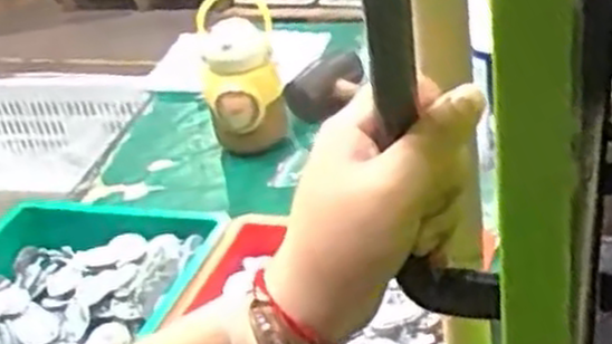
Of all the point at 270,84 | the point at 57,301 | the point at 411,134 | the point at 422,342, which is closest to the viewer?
the point at 411,134

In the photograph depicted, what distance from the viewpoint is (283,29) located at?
1601mm

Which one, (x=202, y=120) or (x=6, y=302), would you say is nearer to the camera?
(x=6, y=302)

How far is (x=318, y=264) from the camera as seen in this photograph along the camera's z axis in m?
0.363

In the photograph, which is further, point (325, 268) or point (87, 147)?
point (87, 147)

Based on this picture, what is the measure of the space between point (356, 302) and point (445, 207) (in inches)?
2.19

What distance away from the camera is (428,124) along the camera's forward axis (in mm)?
353

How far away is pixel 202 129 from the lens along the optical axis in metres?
1.298

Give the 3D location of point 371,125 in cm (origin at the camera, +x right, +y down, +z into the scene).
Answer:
(2.7, -1.9, 37.7)

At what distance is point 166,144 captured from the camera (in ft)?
4.368

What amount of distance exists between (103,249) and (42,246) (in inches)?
3.73

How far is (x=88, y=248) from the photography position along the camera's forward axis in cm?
101.8

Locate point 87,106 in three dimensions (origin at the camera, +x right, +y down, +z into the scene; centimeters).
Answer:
(-44.3, -13.3, 183.3)

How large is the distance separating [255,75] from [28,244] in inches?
13.89

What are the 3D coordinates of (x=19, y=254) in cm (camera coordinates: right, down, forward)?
(-32.4, 9.3, 102.7)

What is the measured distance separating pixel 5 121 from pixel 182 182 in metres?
0.885

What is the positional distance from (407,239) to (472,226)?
4.9cm

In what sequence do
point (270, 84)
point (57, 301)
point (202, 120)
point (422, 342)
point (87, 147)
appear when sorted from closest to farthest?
point (422, 342)
point (57, 301)
point (270, 84)
point (202, 120)
point (87, 147)

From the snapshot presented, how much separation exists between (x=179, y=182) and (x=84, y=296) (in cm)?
29.4

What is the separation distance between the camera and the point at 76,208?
1.039 meters

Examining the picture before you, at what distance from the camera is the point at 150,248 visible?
0.945 meters

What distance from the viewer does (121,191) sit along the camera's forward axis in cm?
120.8

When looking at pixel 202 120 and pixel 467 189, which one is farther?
pixel 202 120
